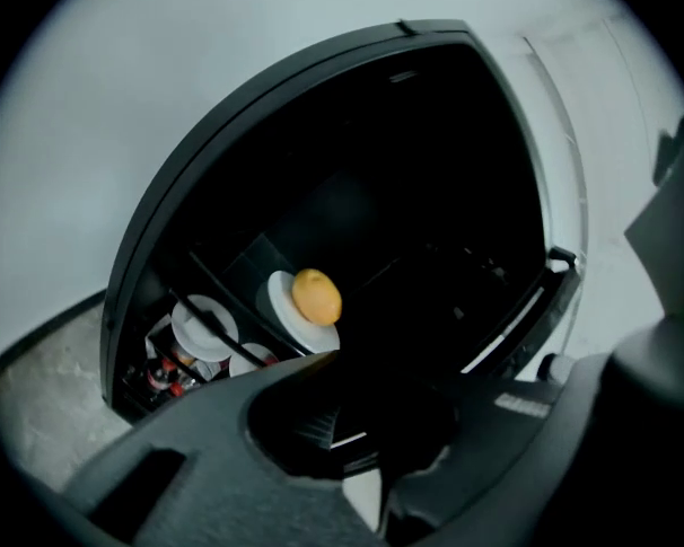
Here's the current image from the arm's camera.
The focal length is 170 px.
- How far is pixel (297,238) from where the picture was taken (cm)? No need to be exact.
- About 39 cm.
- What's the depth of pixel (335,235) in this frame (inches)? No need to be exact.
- About 16 in.
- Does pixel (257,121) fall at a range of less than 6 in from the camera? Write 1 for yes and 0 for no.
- 1
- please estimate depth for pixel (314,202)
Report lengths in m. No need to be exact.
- About 0.37 m.
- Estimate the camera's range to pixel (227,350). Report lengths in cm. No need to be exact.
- About 29 cm.
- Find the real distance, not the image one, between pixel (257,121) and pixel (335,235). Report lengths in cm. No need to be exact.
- About 33 cm.
